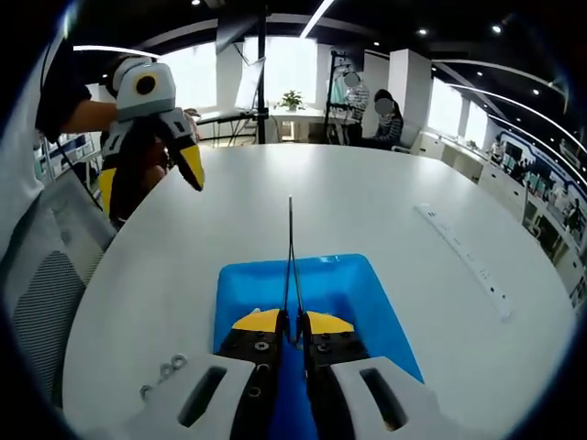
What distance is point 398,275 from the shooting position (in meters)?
0.208

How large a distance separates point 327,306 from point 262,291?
64 mm

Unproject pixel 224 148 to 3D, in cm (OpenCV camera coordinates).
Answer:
(-25.4, -27.6, 63.4)

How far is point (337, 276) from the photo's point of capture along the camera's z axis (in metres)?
0.168

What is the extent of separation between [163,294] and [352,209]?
0.308 m

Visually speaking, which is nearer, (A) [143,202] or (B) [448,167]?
(A) [143,202]

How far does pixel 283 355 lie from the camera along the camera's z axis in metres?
0.134

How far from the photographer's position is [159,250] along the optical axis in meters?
0.221

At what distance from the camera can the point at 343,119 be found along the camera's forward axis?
1871 millimetres

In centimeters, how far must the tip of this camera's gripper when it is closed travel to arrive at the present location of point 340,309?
6.3

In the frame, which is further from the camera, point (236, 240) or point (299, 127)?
point (299, 127)

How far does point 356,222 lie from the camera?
294 millimetres

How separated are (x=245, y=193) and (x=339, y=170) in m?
0.257

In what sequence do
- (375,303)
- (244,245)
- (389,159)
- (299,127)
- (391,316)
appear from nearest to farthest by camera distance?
(391,316)
(375,303)
(244,245)
(389,159)
(299,127)

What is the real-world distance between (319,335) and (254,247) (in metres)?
0.175

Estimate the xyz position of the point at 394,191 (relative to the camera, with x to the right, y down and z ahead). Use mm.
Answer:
(231, -78, 399)

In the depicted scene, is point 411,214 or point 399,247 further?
point 411,214

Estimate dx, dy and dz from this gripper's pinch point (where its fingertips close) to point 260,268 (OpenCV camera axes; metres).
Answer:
(-0.030, -0.028, 0.024)

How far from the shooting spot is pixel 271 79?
9.838 ft

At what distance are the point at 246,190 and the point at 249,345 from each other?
1.077ft

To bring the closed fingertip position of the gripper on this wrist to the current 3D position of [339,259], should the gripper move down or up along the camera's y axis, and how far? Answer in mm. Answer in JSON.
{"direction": "up", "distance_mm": 32}

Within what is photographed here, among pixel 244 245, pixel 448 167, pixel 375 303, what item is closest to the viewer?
pixel 375 303

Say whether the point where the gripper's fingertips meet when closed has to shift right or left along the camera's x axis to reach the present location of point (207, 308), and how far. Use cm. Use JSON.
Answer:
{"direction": "left", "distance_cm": 8.9}

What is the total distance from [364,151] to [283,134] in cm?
297.7

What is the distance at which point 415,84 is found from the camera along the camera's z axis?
2546 mm

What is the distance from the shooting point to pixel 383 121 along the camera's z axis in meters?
1.755

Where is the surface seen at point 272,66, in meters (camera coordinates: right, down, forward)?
(-0.420, -3.118, 2.858)
